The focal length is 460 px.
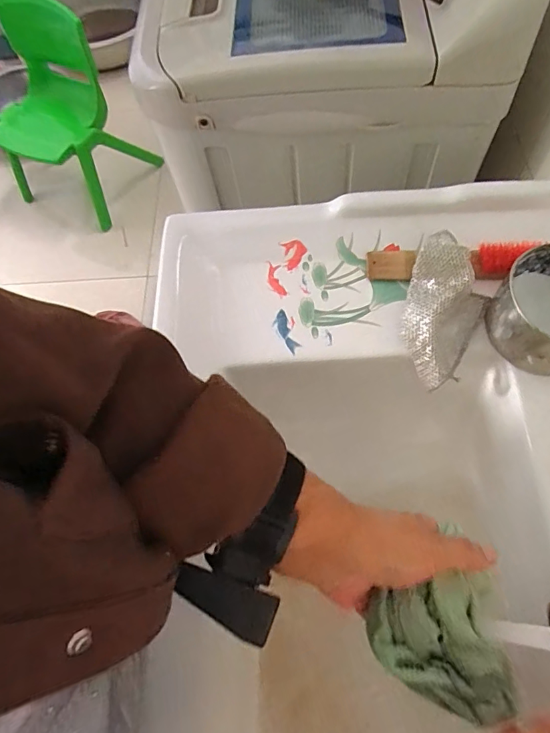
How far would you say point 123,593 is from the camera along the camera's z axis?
22.6cm

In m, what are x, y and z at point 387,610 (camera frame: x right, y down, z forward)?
(0.080, 0.170, 0.332)

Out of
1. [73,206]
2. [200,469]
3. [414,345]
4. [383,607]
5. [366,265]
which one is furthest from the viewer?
[73,206]

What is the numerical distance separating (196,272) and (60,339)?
0.913 feet

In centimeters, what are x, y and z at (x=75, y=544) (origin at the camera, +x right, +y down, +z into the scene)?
(-8.1, 7.2, 20.4)

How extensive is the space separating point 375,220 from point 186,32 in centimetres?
32.5

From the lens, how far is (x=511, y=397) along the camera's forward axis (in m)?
0.437

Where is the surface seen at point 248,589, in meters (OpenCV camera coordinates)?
(-0.015, 0.136, 0.299)

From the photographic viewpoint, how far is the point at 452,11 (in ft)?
1.448

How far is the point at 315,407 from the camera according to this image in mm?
465

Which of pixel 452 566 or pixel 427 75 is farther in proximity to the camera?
pixel 427 75

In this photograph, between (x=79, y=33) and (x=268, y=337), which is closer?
(x=268, y=337)

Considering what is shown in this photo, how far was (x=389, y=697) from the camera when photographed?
446 millimetres

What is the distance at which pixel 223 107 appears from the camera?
1.671 feet

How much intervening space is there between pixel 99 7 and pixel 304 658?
254.0cm

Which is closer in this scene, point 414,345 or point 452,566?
point 452,566

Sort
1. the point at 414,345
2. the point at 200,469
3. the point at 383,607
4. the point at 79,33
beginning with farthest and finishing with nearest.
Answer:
the point at 79,33, the point at 414,345, the point at 383,607, the point at 200,469

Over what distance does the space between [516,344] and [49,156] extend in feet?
4.897

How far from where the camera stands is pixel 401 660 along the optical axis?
0.320 metres

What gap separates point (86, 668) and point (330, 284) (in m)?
0.375

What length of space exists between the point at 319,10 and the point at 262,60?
12.5 cm

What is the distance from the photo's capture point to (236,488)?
0.869 feet

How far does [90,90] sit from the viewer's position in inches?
66.74
